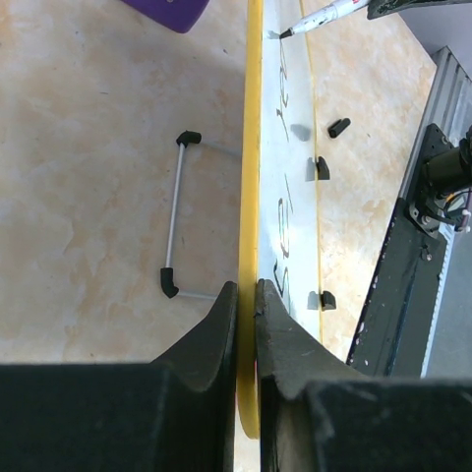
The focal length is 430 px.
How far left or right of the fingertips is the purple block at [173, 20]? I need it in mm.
left: 74 millimeters
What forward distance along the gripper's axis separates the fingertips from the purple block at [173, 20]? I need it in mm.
344 millimeters
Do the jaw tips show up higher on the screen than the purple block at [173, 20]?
no
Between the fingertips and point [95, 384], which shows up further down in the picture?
point [95, 384]
